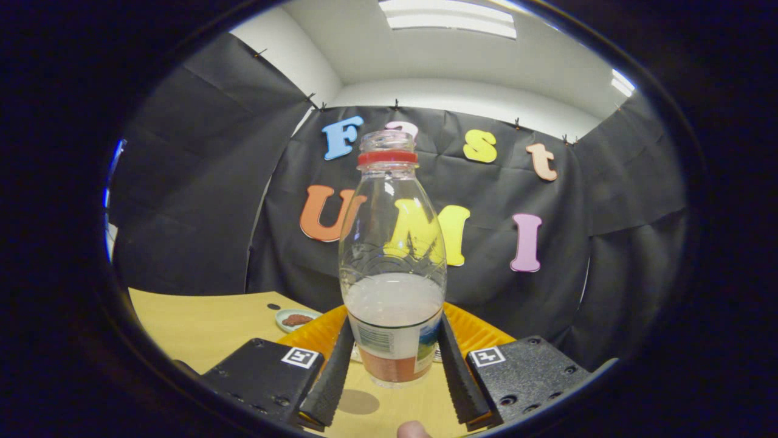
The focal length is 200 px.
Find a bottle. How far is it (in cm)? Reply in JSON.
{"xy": [390, 250], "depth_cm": 9.2}
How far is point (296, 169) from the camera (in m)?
1.042
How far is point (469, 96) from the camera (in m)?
1.248
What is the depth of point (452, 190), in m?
0.876
